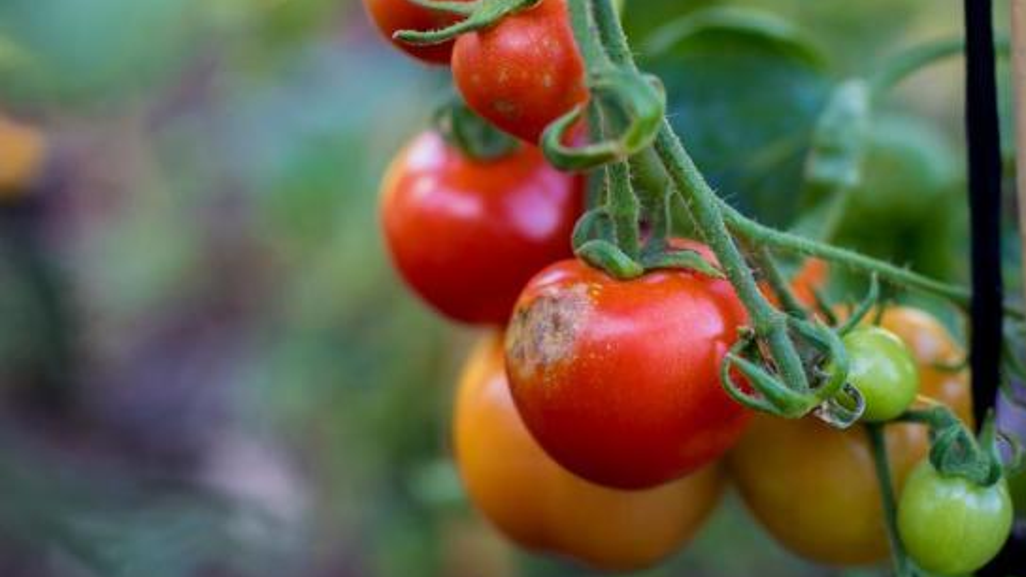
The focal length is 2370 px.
the cluster of tomatoes at pixel (657, 340) z-depth:
404 mm
deeper object, the spot at pixel (449, 225) vs the spot at pixel (593, 332):
the spot at pixel (449, 225)
viewer distance to the tomato with blemish at pixel (627, 370):
403 mm
lens-to-spot at pixel (742, 166) distance:
548 mm
the spot at pixel (838, 530) range from camera:
461 mm
